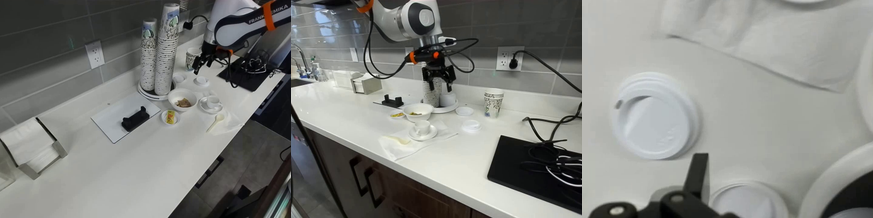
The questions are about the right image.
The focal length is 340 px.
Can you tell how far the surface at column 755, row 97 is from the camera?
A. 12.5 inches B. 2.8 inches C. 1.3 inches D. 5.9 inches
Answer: A.
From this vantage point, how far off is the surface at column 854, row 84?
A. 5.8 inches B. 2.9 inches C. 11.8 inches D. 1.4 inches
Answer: C.
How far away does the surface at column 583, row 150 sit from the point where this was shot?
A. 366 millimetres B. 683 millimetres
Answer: A.
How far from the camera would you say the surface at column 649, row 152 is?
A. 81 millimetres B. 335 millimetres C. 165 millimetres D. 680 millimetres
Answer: B.
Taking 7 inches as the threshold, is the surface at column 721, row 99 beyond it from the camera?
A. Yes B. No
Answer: A.
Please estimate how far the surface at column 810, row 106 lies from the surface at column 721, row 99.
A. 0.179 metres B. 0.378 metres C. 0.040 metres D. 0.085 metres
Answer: D.
